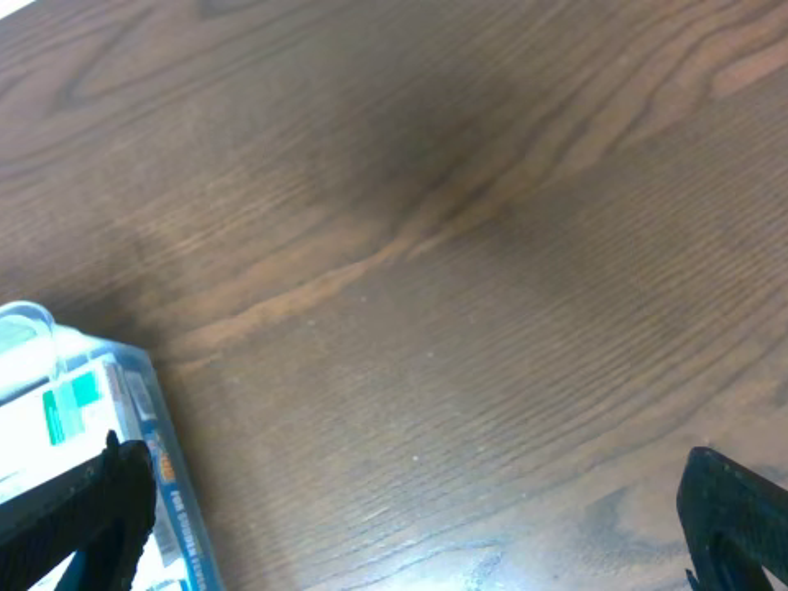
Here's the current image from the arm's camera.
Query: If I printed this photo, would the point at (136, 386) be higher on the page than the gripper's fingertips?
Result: yes
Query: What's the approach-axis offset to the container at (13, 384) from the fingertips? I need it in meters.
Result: 0.196
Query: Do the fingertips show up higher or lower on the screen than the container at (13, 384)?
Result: lower
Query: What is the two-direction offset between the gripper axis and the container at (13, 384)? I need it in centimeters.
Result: left 24.6, then down 11.3
